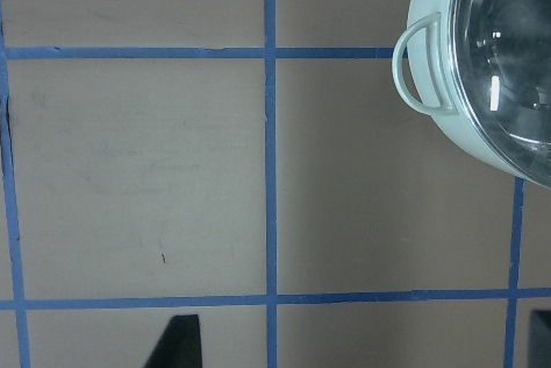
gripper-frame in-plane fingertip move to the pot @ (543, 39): 177 millimetres to the right, 101 millimetres up
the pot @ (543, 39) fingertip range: 375 millimetres
